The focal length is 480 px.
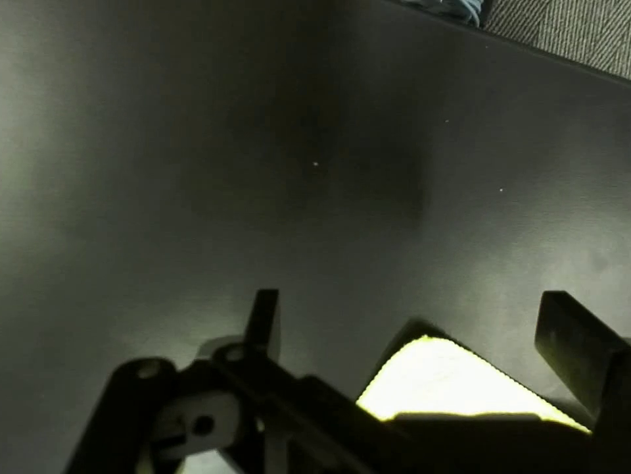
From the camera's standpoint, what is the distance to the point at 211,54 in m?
0.19

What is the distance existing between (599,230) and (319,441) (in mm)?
186

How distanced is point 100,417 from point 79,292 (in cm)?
14.1

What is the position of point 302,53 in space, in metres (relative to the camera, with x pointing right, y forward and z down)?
(-0.005, 0.191, -0.072)

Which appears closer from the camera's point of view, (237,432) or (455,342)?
(237,432)

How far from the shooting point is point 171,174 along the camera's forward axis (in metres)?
0.20

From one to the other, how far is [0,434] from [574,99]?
30.6 cm

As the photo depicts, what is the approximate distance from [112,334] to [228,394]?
139mm

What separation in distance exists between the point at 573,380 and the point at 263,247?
128 mm

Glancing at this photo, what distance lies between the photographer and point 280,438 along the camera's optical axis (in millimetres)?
93

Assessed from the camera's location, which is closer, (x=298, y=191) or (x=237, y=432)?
(x=237, y=432)

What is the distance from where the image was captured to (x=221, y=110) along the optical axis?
19.7cm

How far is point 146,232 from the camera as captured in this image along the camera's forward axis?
210 mm

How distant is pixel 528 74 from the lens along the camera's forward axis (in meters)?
0.19

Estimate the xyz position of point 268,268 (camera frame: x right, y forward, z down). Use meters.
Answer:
(-0.021, 0.216, 0.014)

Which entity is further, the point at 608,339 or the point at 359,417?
the point at 608,339

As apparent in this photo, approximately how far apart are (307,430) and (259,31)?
0.16 m

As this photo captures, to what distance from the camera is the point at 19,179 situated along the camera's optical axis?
0.20m

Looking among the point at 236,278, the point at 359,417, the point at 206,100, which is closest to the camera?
the point at 359,417

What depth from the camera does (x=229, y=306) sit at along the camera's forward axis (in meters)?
0.22

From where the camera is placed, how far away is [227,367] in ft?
0.36

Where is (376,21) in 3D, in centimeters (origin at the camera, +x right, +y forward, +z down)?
(2.4, 18.8, -8.4)

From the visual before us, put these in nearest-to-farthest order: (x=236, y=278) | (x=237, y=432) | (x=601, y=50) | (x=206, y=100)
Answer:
(x=237, y=432), (x=206, y=100), (x=236, y=278), (x=601, y=50)
